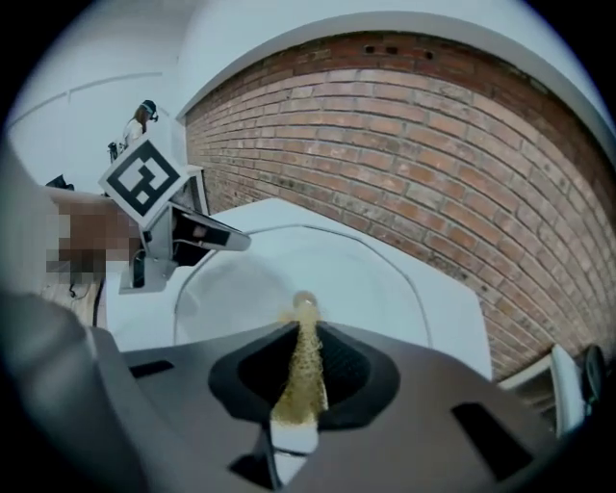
Estimate the camera's range to the surface at (234, 322). Roughly 19.6 centimetres from the viewpoint.
Quick one: the surface at (349, 308) or the thin yellow scrubbing sponge near (300, 372), which is farther out from the camera? The surface at (349, 308) is the farther one.
Compared with the surface at (289, 287), is the surface at (266, 322) farther from the camera? True or false? False
Report the depth value at the surface at (207, 320). Roughly 18.7 centimetres.
